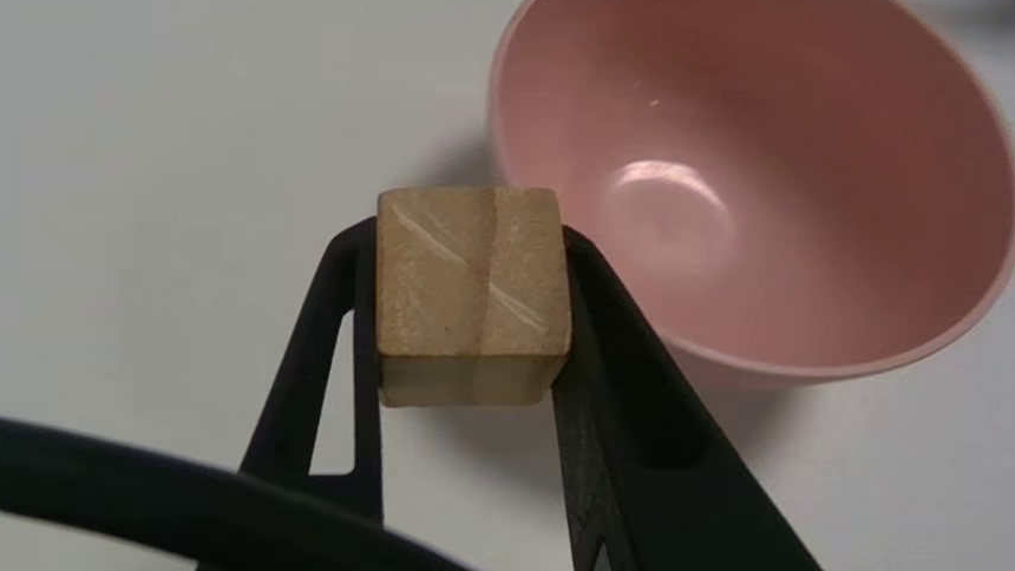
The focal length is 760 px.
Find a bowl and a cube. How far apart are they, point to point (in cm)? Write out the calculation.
Bowl: at (751, 155), depth ≈ 27.6 cm
Cube: at (472, 289), depth ≈ 12.5 cm
Difference across the image ≈ 12.5 cm
Depth difference = 27.6 − 12.5 = 15.1 cm
Straight-line distance = √(difference across the image² + depth difference²) = √(12.5² + 15.1²) = 19.6 cm
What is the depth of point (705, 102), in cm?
27.7
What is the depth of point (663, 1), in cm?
25.8
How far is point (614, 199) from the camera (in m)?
0.280
